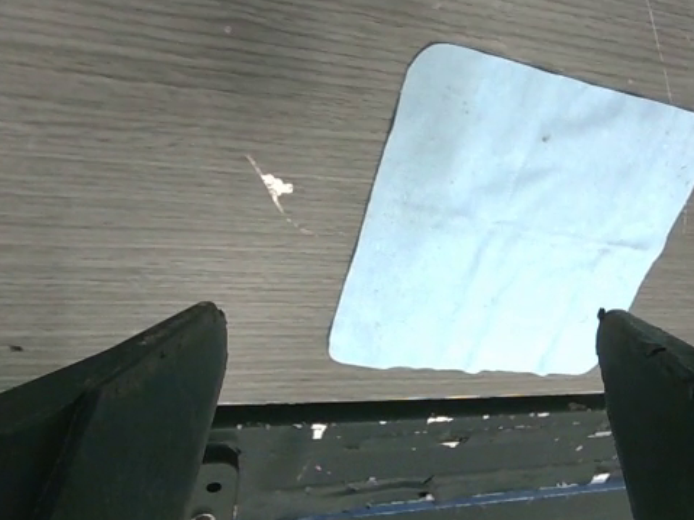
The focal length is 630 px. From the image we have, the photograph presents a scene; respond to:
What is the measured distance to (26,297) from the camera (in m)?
0.222

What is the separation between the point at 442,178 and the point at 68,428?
0.164m

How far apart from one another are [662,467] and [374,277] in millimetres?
150

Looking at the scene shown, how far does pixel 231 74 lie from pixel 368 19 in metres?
0.045

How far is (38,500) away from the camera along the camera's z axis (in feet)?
0.268

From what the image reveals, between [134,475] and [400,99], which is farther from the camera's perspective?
[400,99]

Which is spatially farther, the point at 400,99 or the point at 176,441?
the point at 400,99

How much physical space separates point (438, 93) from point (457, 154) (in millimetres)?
24

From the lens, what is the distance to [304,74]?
197 millimetres

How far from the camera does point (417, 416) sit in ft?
0.957

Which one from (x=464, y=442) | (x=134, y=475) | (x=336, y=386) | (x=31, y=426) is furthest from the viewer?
(x=464, y=442)

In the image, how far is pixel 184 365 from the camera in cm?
12.7

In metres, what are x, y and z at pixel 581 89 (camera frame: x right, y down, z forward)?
(0.085, -0.062, 0.217)

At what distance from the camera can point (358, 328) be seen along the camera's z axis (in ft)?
0.839

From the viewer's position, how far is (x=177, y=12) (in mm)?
182

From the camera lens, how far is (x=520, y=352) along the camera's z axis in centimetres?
28.2

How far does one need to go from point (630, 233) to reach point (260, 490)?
7.93 inches

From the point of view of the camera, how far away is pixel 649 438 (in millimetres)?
110

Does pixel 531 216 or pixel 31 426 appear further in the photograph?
pixel 531 216

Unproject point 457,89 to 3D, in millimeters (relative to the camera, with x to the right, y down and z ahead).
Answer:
(38, -58, 208)

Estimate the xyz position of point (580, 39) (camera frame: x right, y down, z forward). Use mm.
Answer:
(81, -76, 207)

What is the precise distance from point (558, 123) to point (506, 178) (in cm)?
2.8

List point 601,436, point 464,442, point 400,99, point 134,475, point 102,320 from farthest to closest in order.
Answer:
1. point 601,436
2. point 464,442
3. point 102,320
4. point 400,99
5. point 134,475
